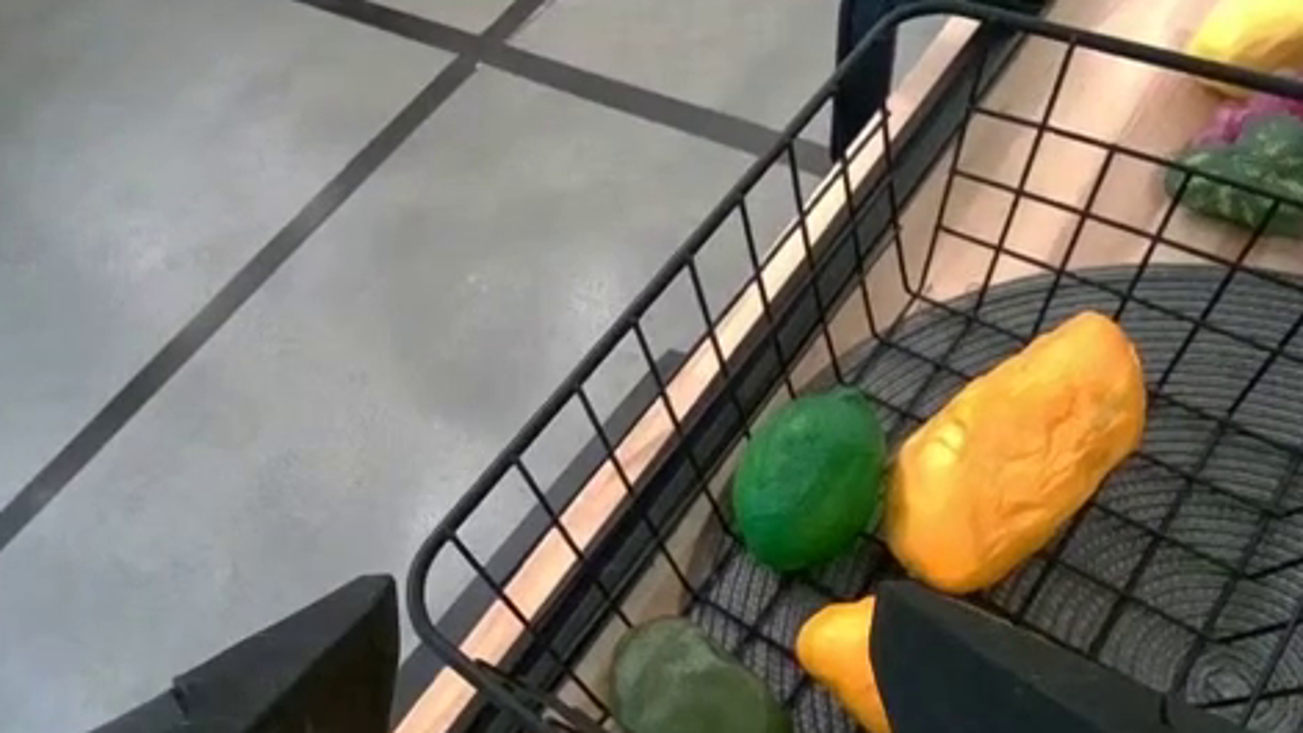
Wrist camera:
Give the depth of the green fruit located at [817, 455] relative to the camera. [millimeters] 316
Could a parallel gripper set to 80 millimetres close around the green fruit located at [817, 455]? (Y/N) Y.
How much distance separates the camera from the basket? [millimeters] 312
